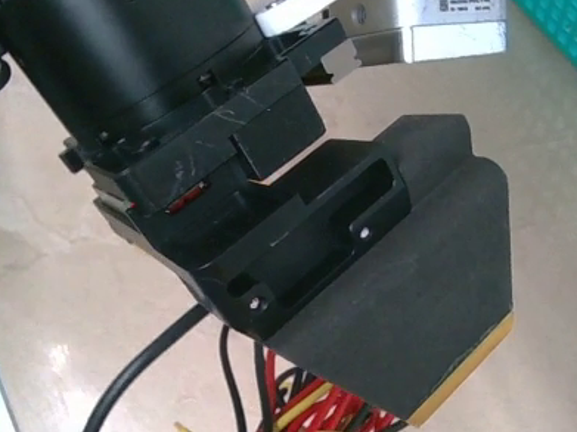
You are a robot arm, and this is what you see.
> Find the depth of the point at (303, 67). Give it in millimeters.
About 125 mm
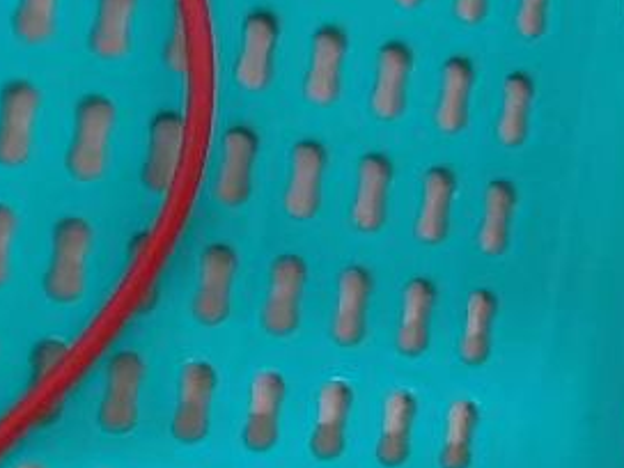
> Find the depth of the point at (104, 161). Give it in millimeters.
About 122 mm
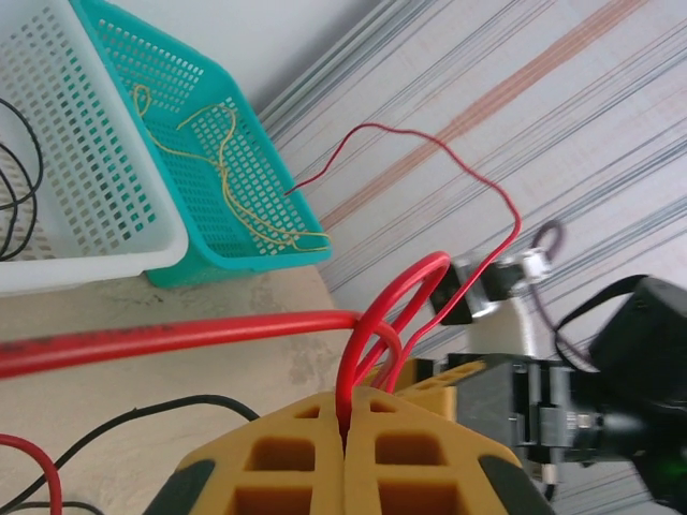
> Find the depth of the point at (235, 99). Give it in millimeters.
About 637 mm
